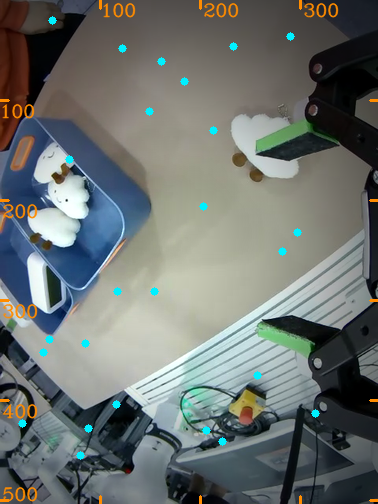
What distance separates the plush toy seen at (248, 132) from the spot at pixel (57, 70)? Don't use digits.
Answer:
forty centimetres
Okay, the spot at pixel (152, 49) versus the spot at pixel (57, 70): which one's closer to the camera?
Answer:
the spot at pixel (152, 49)
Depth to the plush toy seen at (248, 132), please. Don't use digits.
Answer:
thirty-four centimetres
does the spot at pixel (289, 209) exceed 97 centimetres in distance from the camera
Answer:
no
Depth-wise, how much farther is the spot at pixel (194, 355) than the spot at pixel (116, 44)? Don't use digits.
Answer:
forty centimetres
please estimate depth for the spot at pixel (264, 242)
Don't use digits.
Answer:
forty-three centimetres
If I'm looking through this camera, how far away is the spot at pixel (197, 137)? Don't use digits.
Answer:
forty centimetres
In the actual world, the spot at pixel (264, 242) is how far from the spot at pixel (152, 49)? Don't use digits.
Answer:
thirty-five centimetres
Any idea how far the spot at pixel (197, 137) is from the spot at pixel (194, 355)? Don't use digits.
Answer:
sixty centimetres
